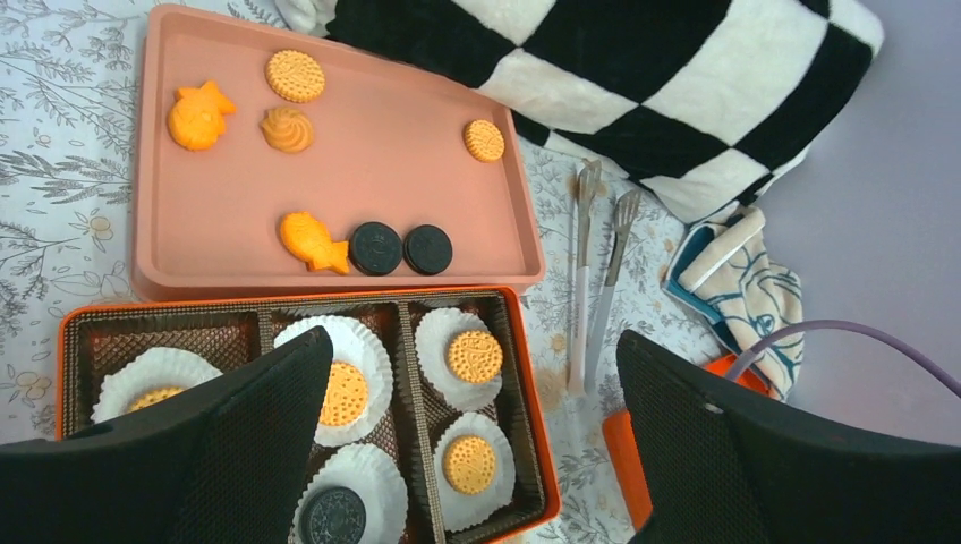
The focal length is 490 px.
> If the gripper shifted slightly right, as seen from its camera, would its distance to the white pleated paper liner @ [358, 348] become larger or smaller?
larger
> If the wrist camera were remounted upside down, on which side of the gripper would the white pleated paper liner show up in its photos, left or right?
right
